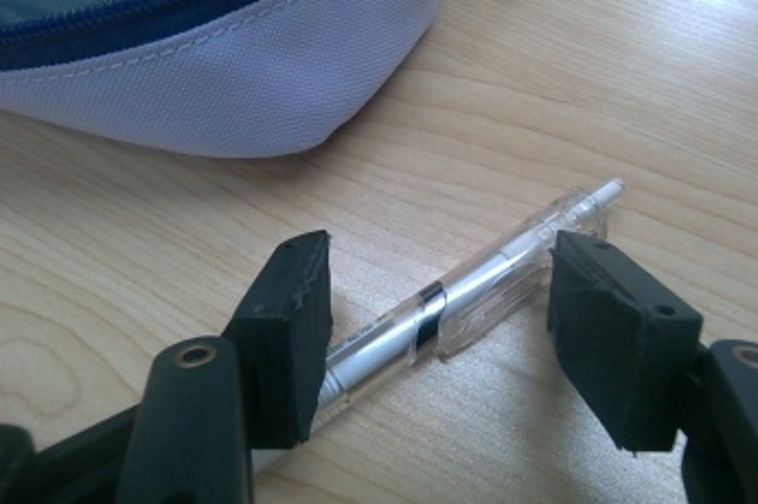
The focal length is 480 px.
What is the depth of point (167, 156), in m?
0.132
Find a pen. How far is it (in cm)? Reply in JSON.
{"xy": [441, 321], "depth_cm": 10.0}
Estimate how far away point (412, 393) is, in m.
0.101
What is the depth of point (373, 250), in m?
0.117
